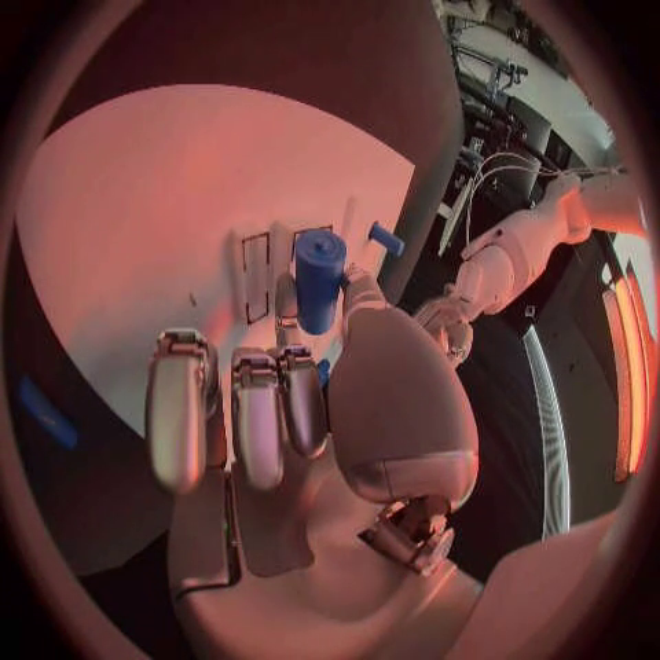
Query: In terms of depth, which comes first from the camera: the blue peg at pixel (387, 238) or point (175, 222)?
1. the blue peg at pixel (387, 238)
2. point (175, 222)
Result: 2
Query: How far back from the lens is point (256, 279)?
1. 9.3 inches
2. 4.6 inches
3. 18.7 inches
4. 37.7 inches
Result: 2
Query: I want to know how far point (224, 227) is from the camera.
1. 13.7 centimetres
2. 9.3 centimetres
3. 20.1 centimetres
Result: 2
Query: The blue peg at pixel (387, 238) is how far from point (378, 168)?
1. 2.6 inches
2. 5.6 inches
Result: 1
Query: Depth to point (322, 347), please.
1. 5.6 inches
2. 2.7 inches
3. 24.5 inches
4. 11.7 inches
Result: 4
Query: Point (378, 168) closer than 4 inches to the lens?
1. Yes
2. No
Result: 2
